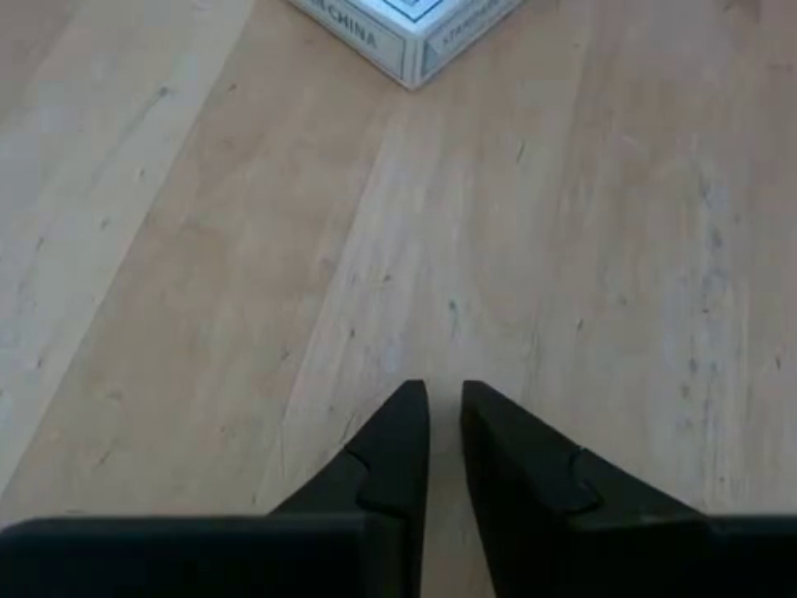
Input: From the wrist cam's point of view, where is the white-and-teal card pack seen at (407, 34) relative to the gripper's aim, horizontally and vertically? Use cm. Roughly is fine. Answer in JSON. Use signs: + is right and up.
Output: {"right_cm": -1, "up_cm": 7}
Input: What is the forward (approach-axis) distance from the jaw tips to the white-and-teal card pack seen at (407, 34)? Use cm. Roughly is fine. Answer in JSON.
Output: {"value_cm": 5}
